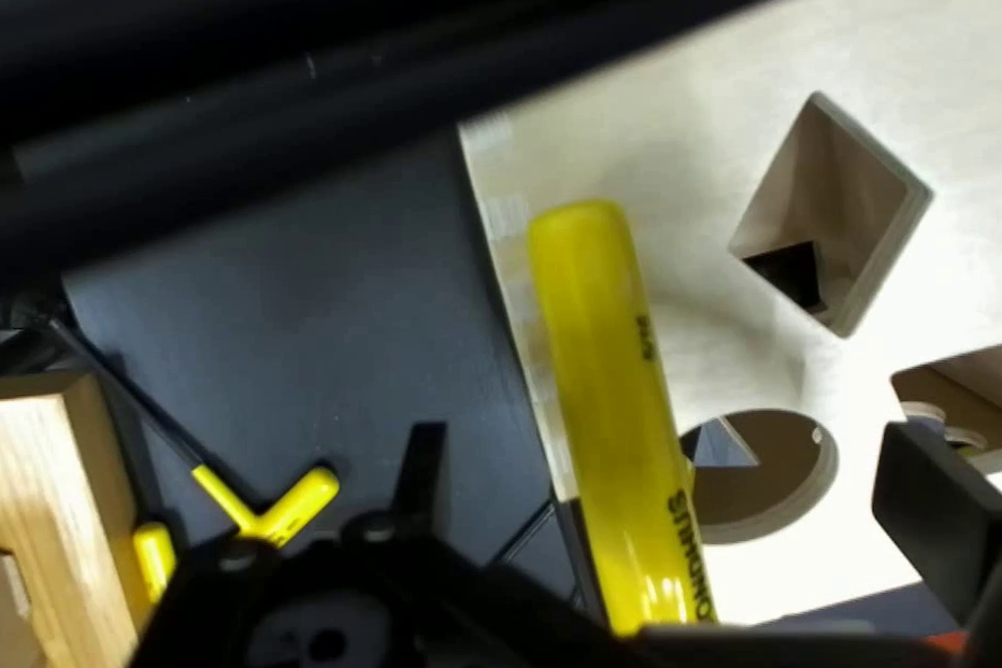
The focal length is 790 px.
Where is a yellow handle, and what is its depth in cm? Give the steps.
Position in the image: (631, 469)
Opposite edges: (565, 428), (669, 407)
Size in pixels = sqrt((669 - 565)^2 + (428 - 407)^2) = 106 px
True size: about 1.8 cm
Depth = focal length * true size / size in pixels = 790 * 1.8 / 106 = 13.4 cm
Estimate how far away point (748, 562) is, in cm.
18.9
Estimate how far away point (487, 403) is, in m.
0.32
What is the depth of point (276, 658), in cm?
11.0
